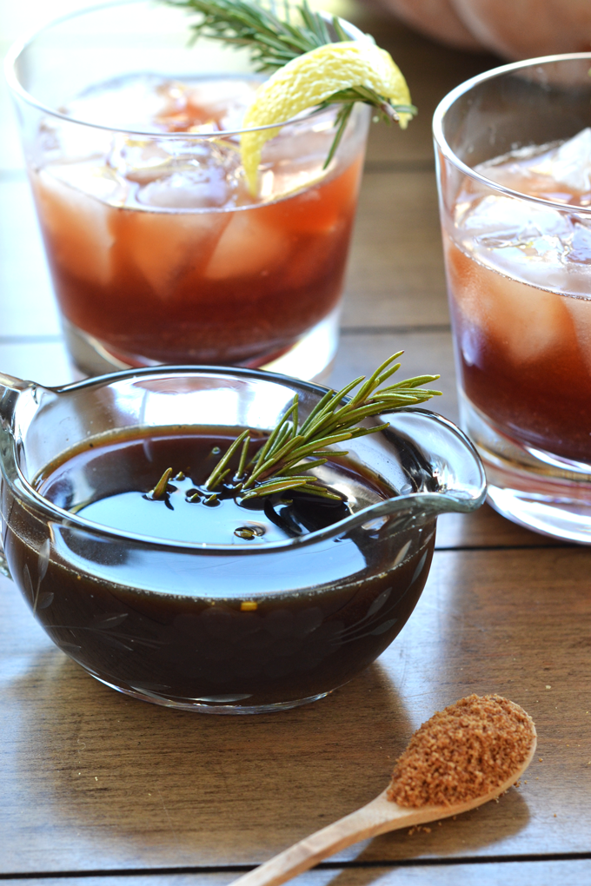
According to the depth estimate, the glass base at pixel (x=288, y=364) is 408 millimetres from the camera.
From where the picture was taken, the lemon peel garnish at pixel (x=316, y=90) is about 357 millimetres away.
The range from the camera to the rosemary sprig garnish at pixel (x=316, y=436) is 316 millimetres.
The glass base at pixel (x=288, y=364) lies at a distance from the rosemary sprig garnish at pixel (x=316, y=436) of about 94 millimetres.
